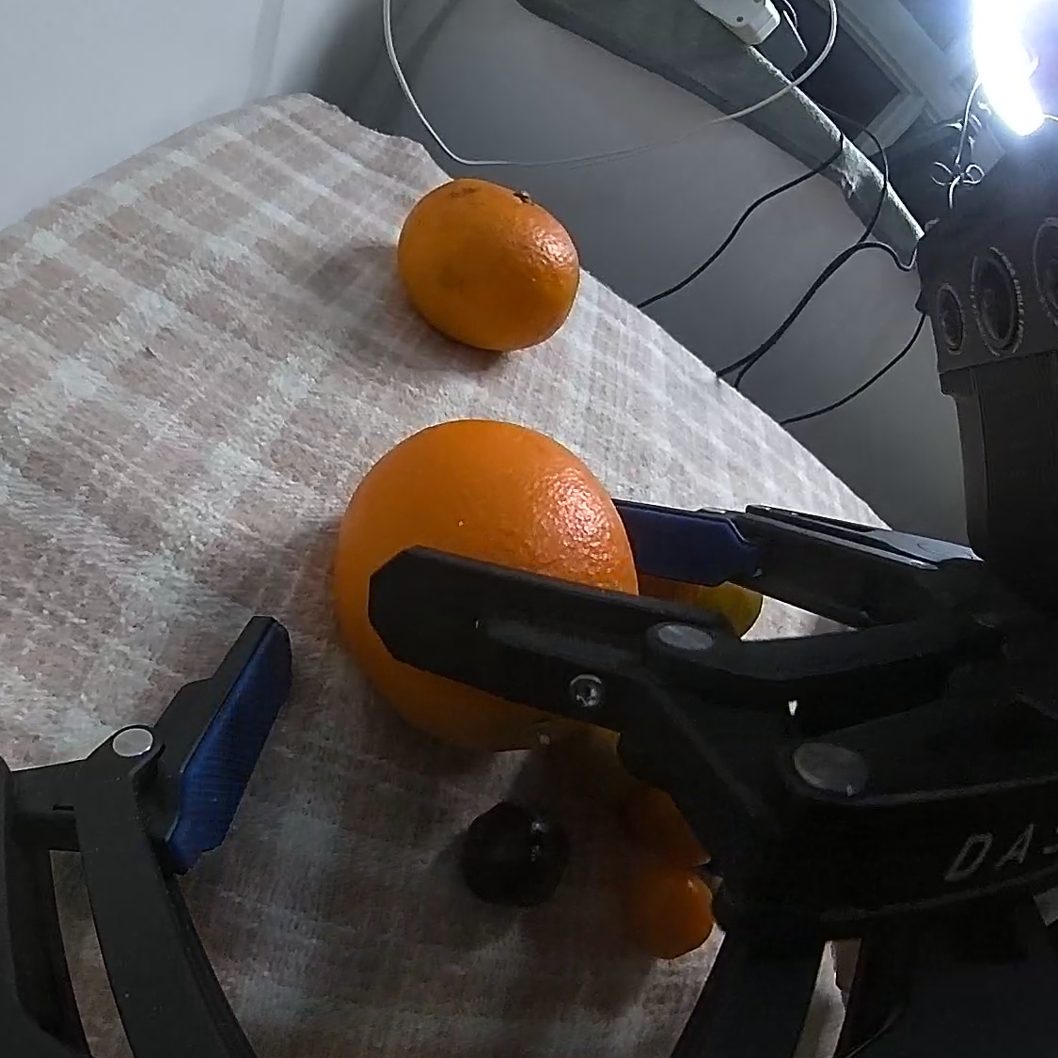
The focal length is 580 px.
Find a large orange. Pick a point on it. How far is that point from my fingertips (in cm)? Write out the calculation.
Where the fingertips would meet: at (463, 622), depth ≈ 13.1 cm
Large orange: at (487, 265), depth ≈ 18.9 cm
Ahead = object depth − fingertip depth = 18.9 − 13.1 = 5.8 cm
Right of the fingertips ≈ 0.8 cm
Down from the fingertips ≈ -10.5 cm
Distance = √(ahead² + right² + down²) = √(5.8² + 0.8² + (-10.5)²) = 12.0 cm
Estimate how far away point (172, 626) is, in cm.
10.8
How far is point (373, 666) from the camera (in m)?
0.104
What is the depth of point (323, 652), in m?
0.123
